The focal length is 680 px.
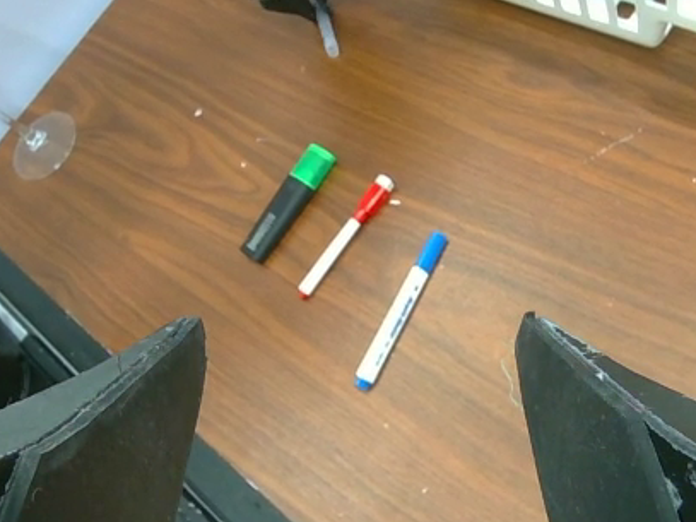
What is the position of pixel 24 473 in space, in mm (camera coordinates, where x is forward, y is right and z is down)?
(73, -35, 23)

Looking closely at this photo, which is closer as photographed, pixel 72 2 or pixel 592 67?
pixel 592 67

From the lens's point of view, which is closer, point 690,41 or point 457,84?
point 690,41

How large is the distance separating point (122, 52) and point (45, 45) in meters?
0.114

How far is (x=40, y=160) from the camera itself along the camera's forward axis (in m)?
0.696

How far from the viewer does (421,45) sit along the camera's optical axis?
0.563m

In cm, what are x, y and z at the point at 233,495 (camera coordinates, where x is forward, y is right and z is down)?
(47.6, -8.0, 16.5)

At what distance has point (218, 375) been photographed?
0.518 metres

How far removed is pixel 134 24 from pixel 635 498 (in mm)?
752

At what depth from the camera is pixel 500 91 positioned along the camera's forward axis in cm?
51.6

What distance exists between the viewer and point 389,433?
44.9 cm

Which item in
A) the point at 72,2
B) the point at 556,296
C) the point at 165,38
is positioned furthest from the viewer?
the point at 72,2

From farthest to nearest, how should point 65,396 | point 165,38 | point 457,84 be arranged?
point 165,38 → point 457,84 → point 65,396

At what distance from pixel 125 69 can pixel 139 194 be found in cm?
16.4

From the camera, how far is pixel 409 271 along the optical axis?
0.487 m

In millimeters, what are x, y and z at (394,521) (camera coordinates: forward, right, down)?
(427, 29, 165)

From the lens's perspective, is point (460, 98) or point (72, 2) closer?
point (460, 98)

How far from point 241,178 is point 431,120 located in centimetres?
17.1

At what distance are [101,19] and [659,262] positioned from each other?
640mm

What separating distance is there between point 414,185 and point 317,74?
0.514ft

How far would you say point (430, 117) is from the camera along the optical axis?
53.2cm

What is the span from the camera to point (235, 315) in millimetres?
532

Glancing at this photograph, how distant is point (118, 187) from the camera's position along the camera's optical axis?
25.13 inches
